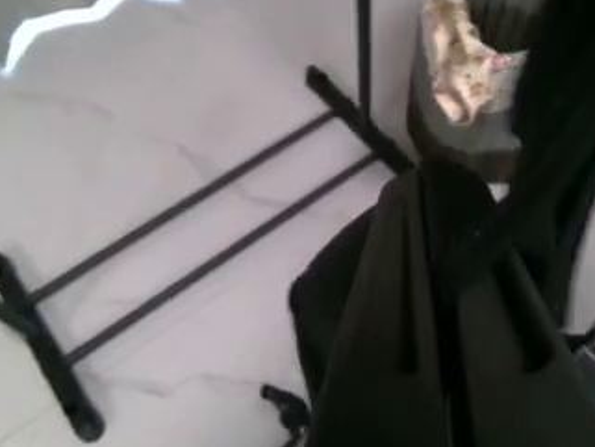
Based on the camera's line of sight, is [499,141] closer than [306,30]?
Yes

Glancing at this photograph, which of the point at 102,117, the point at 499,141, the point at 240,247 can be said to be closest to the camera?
the point at 499,141

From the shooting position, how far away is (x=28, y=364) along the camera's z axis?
1076mm

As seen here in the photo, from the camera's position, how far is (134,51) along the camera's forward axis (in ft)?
4.673

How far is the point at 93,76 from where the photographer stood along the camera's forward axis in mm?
1392

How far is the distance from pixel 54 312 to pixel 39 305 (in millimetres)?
33

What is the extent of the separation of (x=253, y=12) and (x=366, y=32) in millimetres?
541

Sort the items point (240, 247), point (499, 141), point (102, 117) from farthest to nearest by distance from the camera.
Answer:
point (102, 117), point (240, 247), point (499, 141)

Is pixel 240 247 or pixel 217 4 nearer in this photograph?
pixel 240 247

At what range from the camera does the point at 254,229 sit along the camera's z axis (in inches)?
46.15

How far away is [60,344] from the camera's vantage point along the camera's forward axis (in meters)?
1.094

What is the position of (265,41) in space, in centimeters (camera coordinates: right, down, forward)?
(-6.9, -42.7, 142.5)

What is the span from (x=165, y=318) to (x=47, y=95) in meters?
0.606

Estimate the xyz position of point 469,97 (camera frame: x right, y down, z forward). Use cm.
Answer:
(23.1, -16.9, 78.2)

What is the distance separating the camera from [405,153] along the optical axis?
1218mm

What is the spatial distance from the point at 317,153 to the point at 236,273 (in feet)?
1.012

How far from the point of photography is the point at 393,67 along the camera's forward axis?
1.362 meters

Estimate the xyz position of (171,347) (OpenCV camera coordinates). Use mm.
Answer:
(-209, 211, 1072)

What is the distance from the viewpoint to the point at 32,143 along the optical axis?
1.311 meters

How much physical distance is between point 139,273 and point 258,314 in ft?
0.772

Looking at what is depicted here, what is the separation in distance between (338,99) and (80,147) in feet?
1.775

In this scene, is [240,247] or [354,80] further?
[354,80]

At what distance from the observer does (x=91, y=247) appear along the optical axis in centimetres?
118.6
